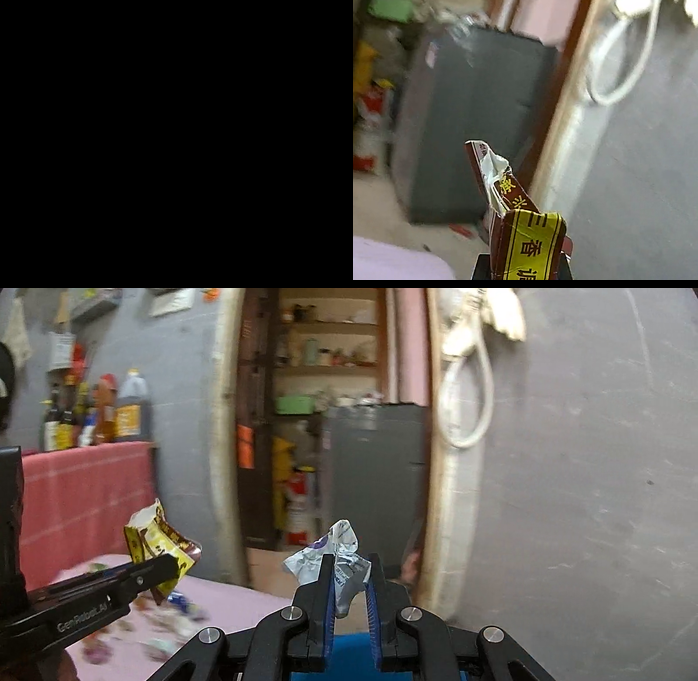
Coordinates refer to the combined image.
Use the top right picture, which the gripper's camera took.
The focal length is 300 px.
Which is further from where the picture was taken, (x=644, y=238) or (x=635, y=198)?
(x=635, y=198)

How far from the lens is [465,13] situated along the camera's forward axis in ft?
6.123

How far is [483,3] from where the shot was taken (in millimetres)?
1900

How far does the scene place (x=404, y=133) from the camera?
4.178 ft

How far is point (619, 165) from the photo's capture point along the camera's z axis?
0.829 meters

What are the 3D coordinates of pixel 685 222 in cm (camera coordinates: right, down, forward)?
(38.2, 18.2, 60.7)

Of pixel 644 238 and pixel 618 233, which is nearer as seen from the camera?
pixel 644 238

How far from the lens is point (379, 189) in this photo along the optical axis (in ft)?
4.337

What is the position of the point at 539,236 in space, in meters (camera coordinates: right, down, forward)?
(0.005, 0.032, 0.094)

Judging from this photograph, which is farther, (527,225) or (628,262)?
(628,262)

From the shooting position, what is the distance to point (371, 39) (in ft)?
4.599

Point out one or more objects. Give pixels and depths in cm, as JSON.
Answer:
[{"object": "brown-and-yellow seasoning packet", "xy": [524, 273], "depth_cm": 9.4}, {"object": "pink cloth", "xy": [402, 273], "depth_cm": 28.5}]

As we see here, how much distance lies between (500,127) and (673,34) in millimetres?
747

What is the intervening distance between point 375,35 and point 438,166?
0.895 meters

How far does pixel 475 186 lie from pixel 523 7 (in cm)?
113.0

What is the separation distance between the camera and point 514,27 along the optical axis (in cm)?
174.3

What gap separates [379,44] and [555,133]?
45.26 inches

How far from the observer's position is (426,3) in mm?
1650
